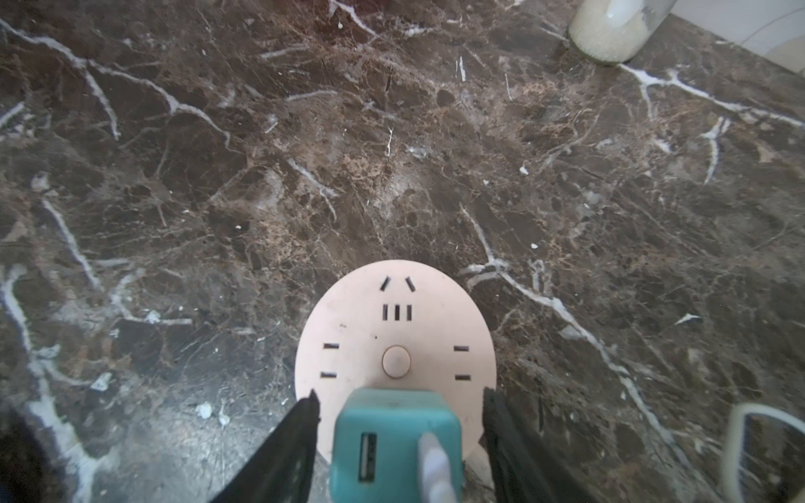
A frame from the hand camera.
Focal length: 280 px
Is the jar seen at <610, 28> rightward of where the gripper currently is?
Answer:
yep
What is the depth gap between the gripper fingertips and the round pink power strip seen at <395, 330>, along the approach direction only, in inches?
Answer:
~2.0 inches
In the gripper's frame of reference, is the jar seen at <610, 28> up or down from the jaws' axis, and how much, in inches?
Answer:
5.4 inches up
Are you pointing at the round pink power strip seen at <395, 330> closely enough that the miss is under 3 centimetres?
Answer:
yep
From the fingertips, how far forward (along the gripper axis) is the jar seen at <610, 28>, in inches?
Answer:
~8.7 inches
